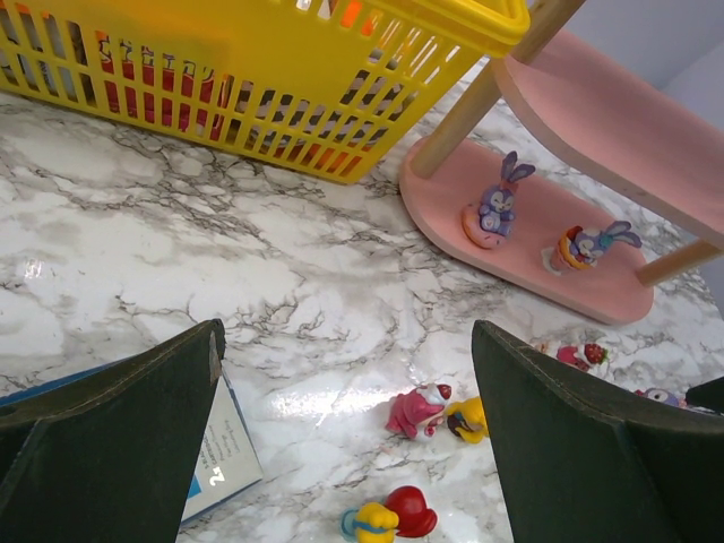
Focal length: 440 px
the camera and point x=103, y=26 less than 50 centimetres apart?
Yes.
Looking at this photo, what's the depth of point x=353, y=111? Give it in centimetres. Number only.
38.0
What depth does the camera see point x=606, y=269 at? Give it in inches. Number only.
23.0
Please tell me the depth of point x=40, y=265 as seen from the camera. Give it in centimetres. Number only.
33.5
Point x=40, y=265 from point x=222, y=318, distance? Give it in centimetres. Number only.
14.1
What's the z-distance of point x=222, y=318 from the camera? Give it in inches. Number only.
14.8
